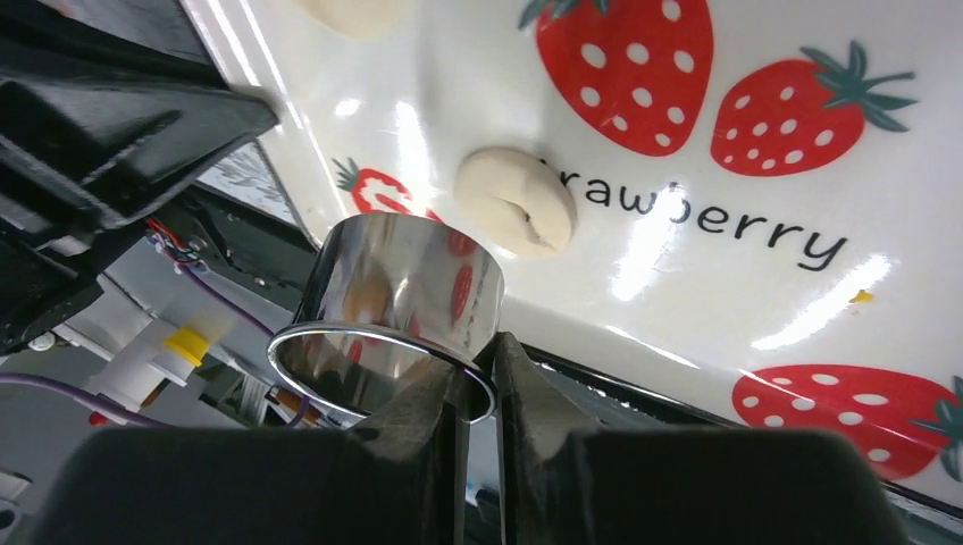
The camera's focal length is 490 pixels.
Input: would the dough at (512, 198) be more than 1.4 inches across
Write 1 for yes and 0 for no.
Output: 1
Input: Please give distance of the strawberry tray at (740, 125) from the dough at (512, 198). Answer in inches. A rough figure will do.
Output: roughly 3 inches
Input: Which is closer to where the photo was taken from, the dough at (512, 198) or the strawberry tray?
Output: the strawberry tray
